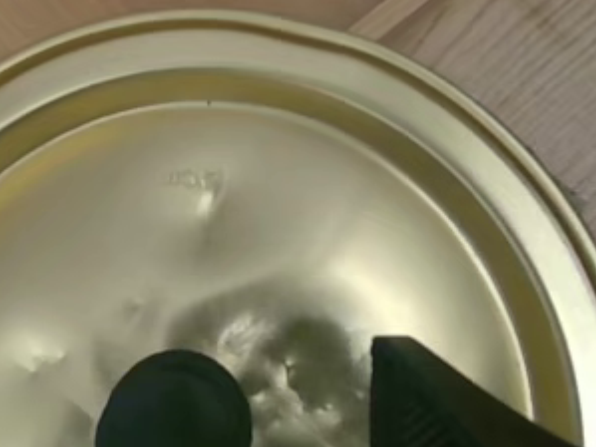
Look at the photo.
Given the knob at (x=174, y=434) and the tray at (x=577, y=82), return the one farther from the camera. tray
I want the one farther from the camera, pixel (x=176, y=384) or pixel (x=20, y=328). pixel (x=20, y=328)
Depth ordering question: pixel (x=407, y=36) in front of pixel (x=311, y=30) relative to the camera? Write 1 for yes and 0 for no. 0
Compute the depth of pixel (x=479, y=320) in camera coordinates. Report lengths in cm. 15.8
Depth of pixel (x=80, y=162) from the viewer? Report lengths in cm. 16.3
